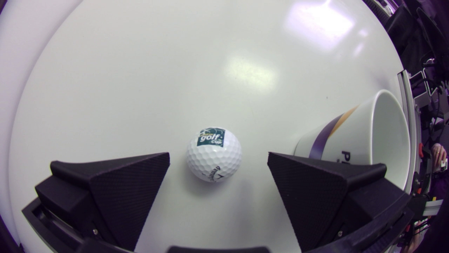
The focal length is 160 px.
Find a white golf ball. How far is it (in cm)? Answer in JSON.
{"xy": [214, 154], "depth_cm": 10.4}
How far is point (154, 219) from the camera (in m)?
0.123
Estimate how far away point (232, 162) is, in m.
0.107
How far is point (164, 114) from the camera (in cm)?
15.2
